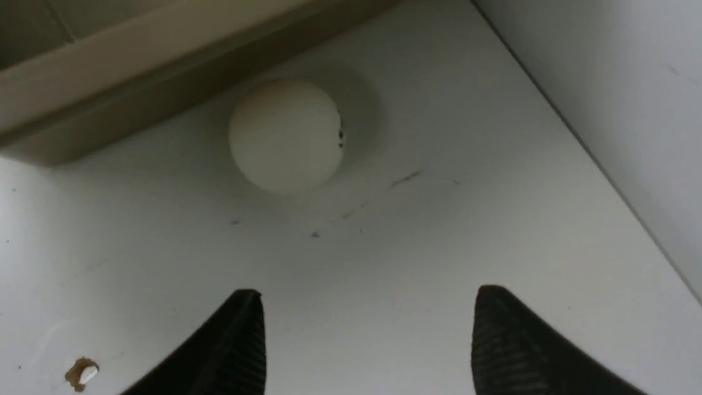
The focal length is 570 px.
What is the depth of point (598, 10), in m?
0.213
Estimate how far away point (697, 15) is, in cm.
18.2
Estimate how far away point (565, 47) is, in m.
0.236
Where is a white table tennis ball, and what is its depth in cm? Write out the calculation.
Location: (286, 125)
Edge pixels: (272, 80), (300, 192)
Size in the image = √((300 - 272)² + (192 - 80)²) = 115 px
True size ≈ 4.0 cm
Depth = focal length × true size / size in the image = 570 × 4.0 / 115 = 19.8 cm
